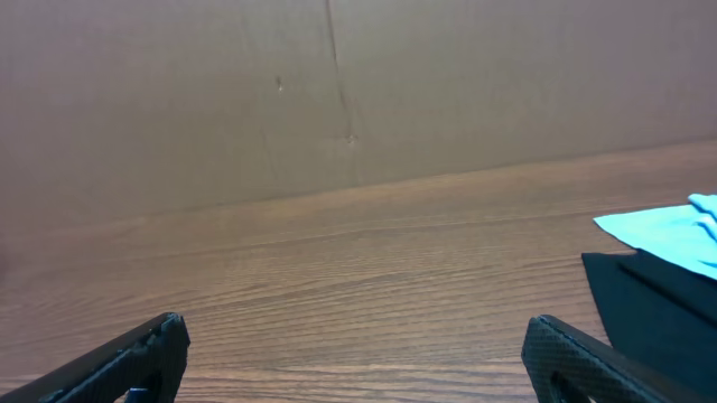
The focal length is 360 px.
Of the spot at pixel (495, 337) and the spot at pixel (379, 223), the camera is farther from the spot at pixel (379, 223).
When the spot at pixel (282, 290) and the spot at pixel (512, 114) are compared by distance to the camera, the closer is the spot at pixel (282, 290).
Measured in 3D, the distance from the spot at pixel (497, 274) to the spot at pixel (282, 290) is 23.8 cm.
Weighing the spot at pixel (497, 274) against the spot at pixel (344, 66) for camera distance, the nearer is the spot at pixel (497, 274).
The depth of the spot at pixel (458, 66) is 55.5 cm.
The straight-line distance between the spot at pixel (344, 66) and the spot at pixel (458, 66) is 17.6 cm.
